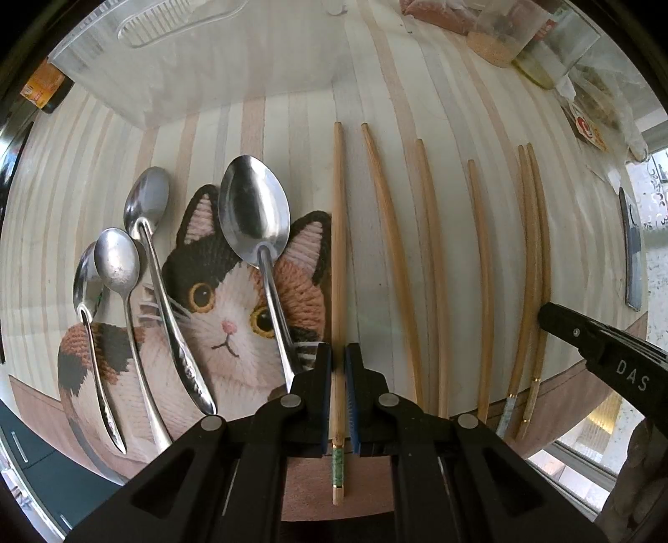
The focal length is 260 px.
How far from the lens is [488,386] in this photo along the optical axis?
0.424 ft

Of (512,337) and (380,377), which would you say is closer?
(380,377)

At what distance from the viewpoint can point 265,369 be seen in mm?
121

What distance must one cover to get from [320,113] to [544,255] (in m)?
0.175

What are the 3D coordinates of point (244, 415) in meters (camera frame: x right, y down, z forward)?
(-0.049, 0.071, 0.120)

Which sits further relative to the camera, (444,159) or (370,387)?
(444,159)

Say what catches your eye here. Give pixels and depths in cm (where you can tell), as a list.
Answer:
- cat-shaped mat (217, 309): 12.0 cm
- clear plastic tray (175, 54)

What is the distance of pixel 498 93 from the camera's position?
142 mm

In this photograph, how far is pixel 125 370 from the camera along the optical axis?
114 mm

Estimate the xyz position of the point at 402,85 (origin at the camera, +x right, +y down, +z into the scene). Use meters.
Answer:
(0.046, -0.137, 0.133)

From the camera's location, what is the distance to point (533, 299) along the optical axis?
132 millimetres

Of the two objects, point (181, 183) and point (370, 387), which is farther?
point (181, 183)

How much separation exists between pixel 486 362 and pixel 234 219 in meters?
0.160

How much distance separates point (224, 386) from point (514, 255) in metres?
0.188

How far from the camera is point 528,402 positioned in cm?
13.2

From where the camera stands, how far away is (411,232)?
0.427 feet

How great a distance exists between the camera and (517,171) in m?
0.139

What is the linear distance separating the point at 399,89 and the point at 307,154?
8.5 centimetres
